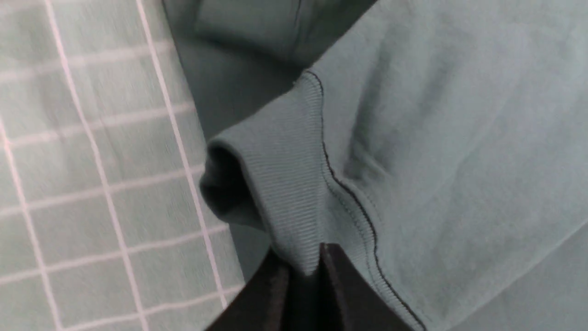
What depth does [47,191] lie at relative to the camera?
234 mm

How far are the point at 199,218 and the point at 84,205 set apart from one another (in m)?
0.07

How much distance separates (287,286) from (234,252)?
15.6 centimetres

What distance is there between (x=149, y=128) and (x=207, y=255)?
0.08m

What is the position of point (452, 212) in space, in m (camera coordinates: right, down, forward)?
(0.091, 0.024, 0.242)

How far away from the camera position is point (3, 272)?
9.19 inches

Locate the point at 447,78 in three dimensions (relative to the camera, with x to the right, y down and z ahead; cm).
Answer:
(7.7, -4.7, 21.2)

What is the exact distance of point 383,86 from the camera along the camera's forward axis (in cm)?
20.8

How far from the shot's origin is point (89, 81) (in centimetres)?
23.4

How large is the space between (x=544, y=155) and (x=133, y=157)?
0.24 meters

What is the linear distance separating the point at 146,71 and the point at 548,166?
0.24m

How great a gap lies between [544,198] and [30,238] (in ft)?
0.98

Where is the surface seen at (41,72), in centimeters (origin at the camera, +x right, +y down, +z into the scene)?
(-13.7, -5.3, 22.4)

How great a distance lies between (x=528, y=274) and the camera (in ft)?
0.82

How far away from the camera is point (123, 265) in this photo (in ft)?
0.78

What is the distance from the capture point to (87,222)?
0.775 ft

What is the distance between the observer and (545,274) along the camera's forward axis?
254mm

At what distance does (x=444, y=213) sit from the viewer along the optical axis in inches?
9.53
